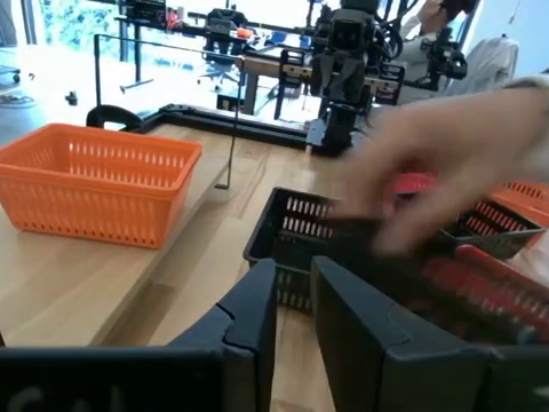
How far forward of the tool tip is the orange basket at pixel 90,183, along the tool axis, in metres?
~0.172 m
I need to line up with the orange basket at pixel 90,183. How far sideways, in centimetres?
left: 13.7 cm
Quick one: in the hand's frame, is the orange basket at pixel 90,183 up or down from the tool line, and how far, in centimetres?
down: 2.2 cm
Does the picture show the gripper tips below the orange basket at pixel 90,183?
yes
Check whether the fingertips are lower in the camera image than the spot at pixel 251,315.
no
